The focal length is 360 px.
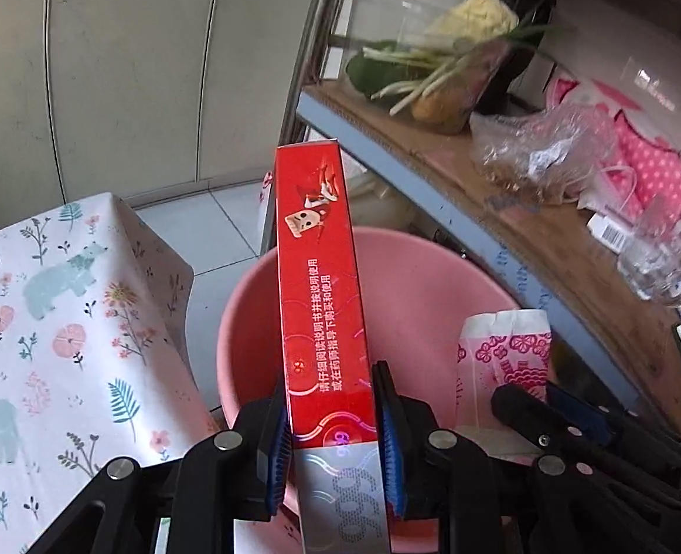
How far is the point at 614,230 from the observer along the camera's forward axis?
1.052 ft

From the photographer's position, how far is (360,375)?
0.10 meters

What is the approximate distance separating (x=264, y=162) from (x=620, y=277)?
1.04m

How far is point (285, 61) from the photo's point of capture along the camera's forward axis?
0.87m

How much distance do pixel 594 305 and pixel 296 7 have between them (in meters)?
0.95

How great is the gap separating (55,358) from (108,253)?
7.7 cm

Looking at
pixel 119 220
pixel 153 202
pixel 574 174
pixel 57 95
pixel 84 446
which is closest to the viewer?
pixel 84 446

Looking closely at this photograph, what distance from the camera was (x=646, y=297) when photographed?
272 mm

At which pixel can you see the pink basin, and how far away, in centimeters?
[409,260], 28.7 centimeters

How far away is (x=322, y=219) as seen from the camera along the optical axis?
115mm

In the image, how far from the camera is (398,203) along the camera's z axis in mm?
569

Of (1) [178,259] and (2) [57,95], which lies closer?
(1) [178,259]

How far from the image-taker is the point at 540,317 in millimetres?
171

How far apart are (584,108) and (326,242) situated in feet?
1.00

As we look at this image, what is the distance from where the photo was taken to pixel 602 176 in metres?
0.36

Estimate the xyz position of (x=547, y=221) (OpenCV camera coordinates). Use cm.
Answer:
(20.8, -5.6, 31.8)

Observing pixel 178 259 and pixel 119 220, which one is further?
pixel 178 259

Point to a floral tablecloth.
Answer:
(17, 353)

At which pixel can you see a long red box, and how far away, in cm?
(322,295), 10.6 cm

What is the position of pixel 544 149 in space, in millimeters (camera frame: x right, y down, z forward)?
(190, -119, 283)
